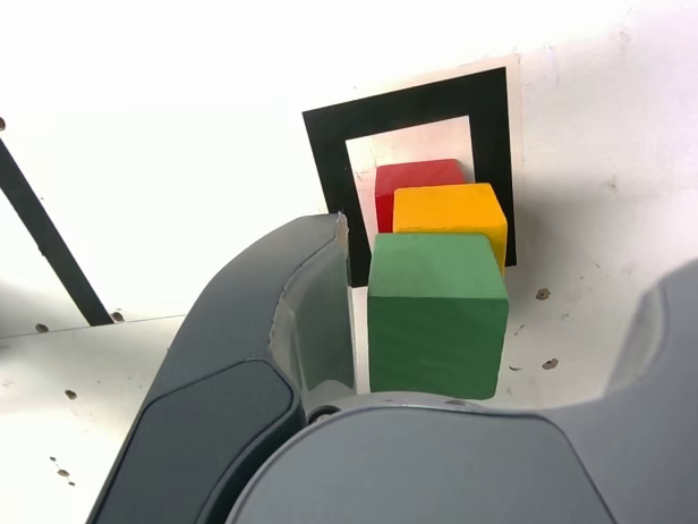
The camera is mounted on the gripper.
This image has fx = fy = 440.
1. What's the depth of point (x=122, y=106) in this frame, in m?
0.23 metres
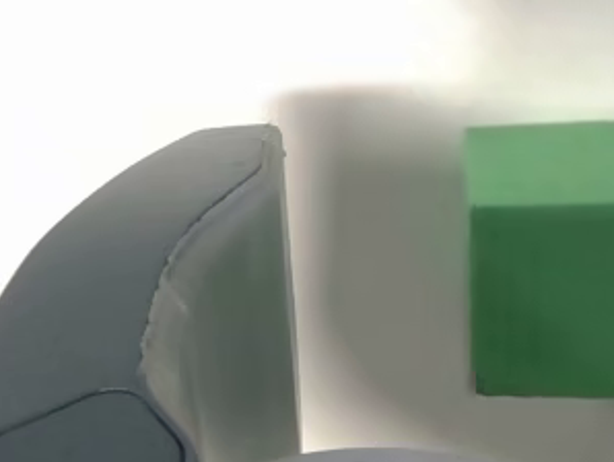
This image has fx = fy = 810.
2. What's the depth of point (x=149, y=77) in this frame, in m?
0.18 metres
